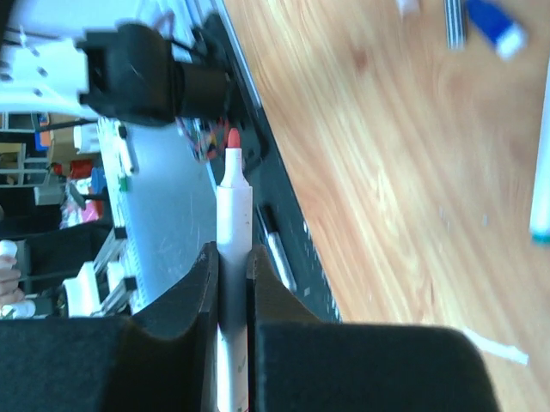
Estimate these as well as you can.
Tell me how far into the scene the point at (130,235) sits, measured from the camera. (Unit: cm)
The depth is 74.8 cm.
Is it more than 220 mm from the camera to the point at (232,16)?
Yes.
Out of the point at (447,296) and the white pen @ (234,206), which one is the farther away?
I think the point at (447,296).
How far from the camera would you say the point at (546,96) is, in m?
I'd say 0.186 m.
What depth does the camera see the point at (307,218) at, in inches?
The point at (307,218) sits about 13.2 in away.
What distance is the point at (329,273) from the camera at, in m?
Looks like 0.319 m.
